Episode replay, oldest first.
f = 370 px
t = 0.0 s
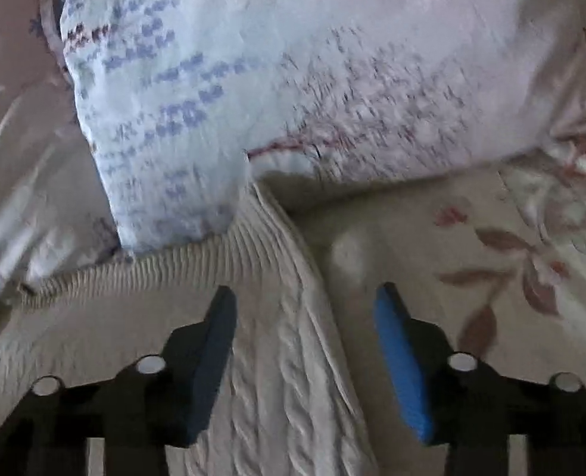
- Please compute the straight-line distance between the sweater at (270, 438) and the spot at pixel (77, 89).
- 26.6 cm.
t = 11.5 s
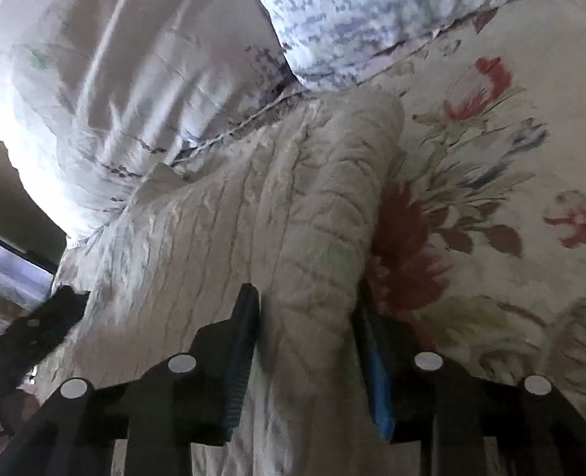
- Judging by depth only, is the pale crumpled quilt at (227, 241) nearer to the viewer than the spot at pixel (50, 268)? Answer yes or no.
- Yes.
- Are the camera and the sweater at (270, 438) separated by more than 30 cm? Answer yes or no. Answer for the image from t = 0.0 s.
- No.
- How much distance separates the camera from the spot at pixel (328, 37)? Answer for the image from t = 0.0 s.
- 17.0 cm.
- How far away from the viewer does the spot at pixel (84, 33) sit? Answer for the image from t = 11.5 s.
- 24.1 cm.
